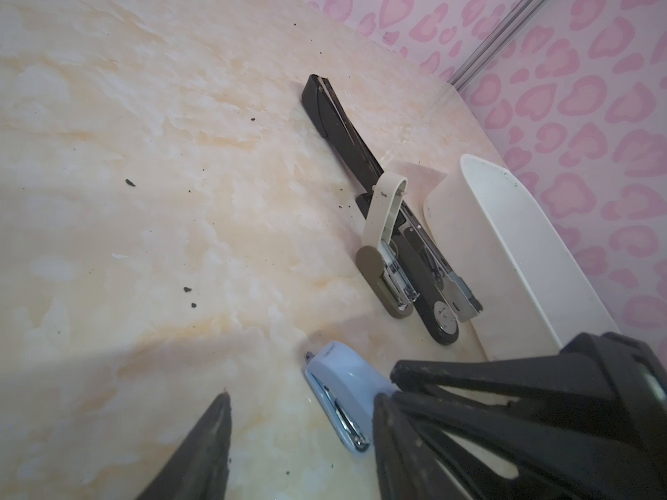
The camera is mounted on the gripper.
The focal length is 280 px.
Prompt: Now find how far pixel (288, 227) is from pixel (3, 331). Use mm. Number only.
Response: 164

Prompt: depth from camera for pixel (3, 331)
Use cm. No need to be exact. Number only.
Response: 10

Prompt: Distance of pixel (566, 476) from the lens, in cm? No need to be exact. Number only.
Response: 10

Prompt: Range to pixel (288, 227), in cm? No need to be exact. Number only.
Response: 22

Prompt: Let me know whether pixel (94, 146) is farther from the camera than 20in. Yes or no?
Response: no

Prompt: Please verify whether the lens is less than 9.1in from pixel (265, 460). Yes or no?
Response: yes

